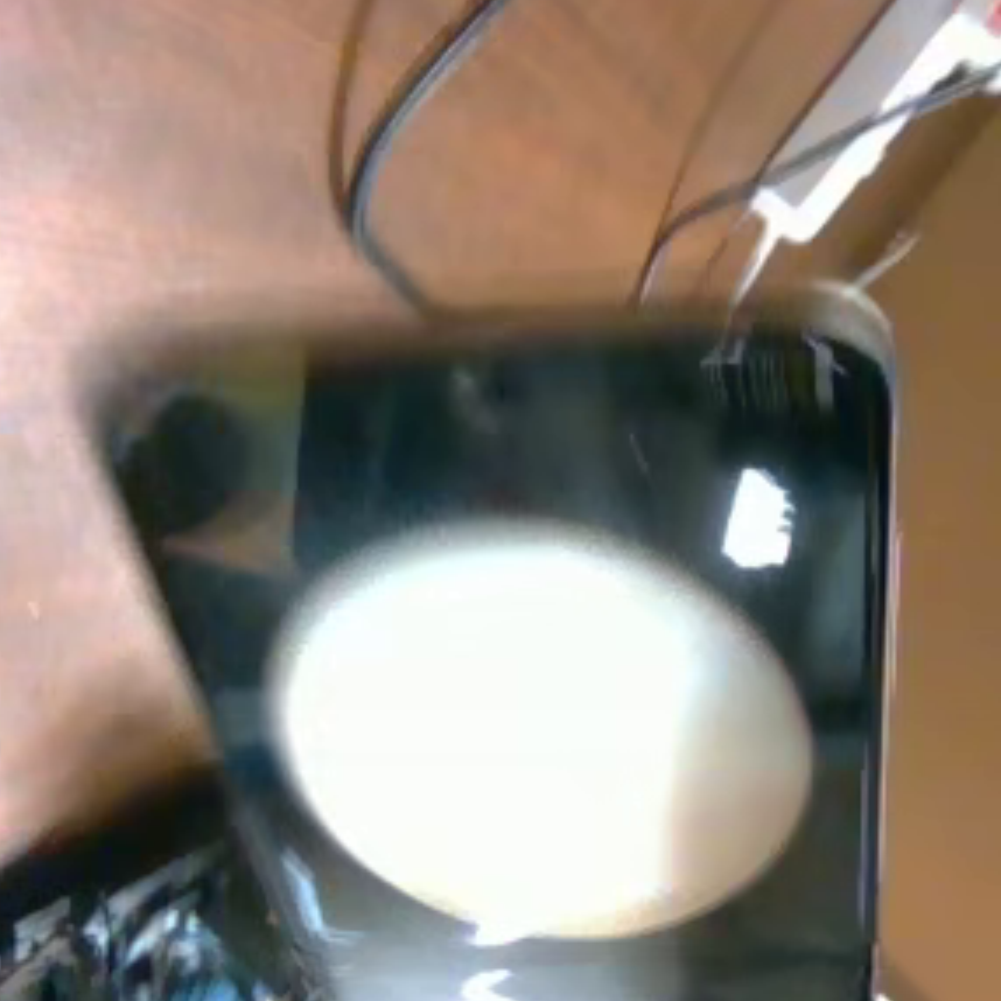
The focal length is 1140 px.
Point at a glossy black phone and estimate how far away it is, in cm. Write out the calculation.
Location: (572, 691)
Edge pixels: (232, 796), (878, 752)
Apparent size = √((878 - 232)² + (796 - 752)²) = 647 px
True size ≈ 6.9 cm
Distance = focal length · true size / apparent size = 1140 · 6.9 / 647 = 12.2 cm
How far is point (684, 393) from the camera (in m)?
0.097
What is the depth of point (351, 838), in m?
0.125
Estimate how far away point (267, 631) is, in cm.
11.0
